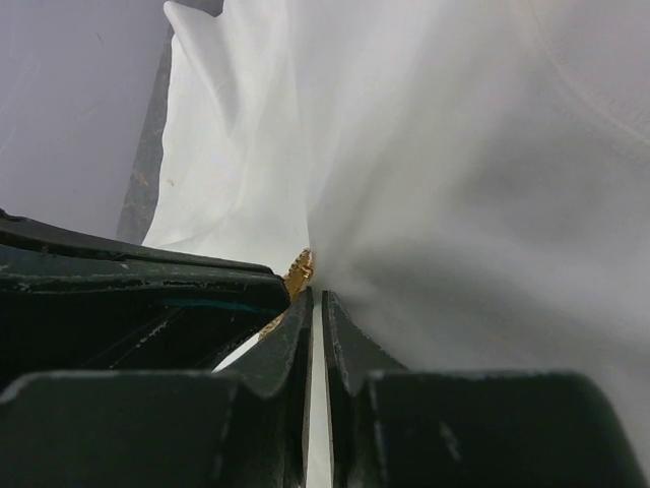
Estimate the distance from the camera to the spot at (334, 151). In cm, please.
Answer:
16.1 cm.
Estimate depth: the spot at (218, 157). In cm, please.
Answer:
24.5 cm.
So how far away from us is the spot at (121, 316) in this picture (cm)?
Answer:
10.3 cm.
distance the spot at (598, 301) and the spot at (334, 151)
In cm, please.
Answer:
10.6 cm.
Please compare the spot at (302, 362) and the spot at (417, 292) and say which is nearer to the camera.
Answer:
The spot at (302, 362).
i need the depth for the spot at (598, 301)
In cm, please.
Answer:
8.7 cm.
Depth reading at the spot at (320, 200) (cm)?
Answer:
16.4 cm.
